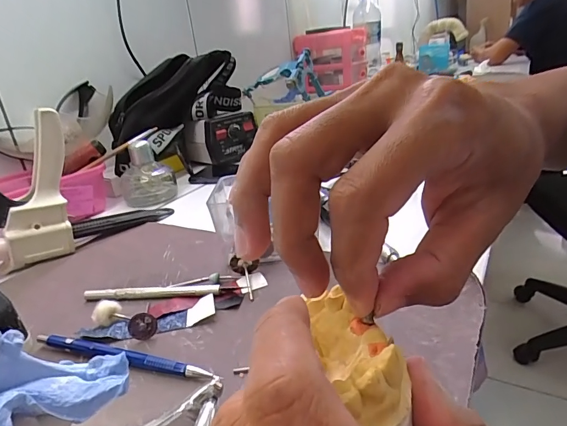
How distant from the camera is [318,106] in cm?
15.0

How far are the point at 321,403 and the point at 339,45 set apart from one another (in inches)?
45.31

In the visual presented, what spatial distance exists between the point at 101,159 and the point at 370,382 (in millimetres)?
536

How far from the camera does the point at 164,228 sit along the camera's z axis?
44.9 cm

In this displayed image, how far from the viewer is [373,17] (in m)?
1.161

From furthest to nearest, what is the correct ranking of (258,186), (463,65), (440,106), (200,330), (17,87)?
(463,65)
(17,87)
(200,330)
(258,186)
(440,106)

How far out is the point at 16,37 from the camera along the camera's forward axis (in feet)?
1.885

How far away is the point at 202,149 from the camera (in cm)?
68.5

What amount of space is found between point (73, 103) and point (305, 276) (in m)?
0.621

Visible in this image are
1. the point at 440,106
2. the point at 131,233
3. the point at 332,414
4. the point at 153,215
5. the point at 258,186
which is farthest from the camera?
the point at 153,215

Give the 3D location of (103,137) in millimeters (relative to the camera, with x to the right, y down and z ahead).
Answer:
(-298, -124, 652)

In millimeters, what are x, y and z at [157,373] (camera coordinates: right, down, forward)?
(-76, 97, 236)

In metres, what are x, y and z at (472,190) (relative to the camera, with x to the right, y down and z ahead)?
(0.068, -0.008, 0.141)

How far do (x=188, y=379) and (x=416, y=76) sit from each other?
0.652 feet

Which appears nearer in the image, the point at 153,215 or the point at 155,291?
the point at 155,291

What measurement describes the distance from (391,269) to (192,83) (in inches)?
24.50

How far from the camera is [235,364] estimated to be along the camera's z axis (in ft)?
0.778

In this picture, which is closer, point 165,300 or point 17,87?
point 165,300

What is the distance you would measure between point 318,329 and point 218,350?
0.120m

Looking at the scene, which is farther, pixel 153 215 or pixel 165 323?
pixel 153 215

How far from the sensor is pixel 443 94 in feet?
0.397

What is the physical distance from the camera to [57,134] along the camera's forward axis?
15.76 inches

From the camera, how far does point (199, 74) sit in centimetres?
69.3
